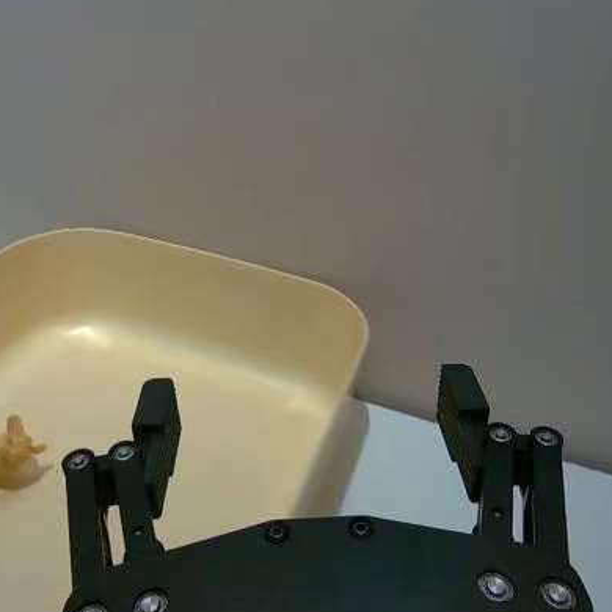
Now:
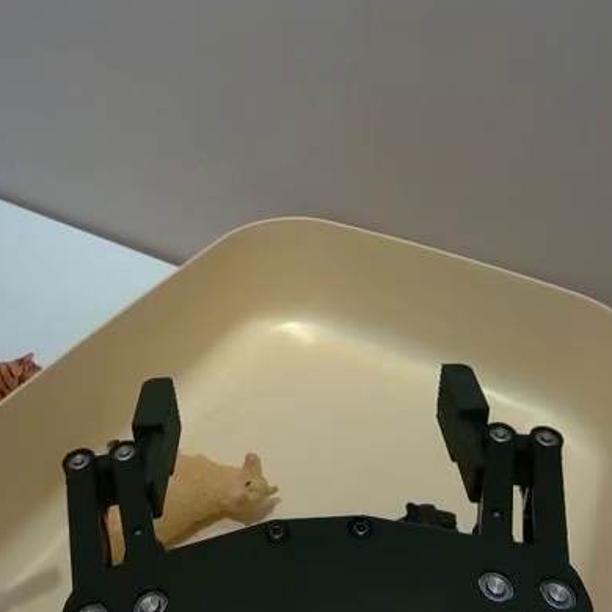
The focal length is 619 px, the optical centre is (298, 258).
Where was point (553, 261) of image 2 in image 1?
[296, 257]
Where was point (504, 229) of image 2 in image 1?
[257, 232]
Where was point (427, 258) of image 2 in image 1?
[196, 259]
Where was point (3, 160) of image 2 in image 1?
out of view
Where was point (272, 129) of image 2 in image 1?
[61, 149]
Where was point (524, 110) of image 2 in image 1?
[261, 132]
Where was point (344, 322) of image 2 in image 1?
[132, 323]
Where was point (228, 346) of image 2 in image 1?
[19, 348]
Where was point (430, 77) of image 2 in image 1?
[188, 104]
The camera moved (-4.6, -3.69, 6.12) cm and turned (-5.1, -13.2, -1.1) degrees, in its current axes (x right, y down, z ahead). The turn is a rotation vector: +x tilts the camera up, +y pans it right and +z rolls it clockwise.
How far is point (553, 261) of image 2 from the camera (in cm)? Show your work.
Match in image 1: (296, 257)
Lens distortion: small
Corrected for the turn = (296, 257) rotated by (5.1, 13.2, 1.1) degrees = (442, 202)
Shift in x = 442 - 553 = -111 px
Pixels from centre = 442 - 298 = 144 px
Depth = (focal length * move right - pixels from centre * move ahead) / shift = (619 * (-4.6) - 144 * 6.12) / (-111) = (-2847.4 - 881.28) / (-111) = -3728.68 / (-111) = 33.6 cm
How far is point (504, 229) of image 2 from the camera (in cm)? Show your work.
Match in image 1: (257, 232)
Lens distortion: small
Corrected for the turn = (257, 232) rotated by (5.1, 13.2, 1.1) degrees = (402, 176)
Shift in x = 402 - 504 = -102 px
Pixels from centre = 402 - 298 = 104 px
Depth = (focal length * move right - pixels from centre * move ahead) / shift = (619 * (-4.6) - 104 * 6.12) / (-102) = (-2847.4 - 636.48) / (-102) = -3483.88 / (-102) = 34.2 cm
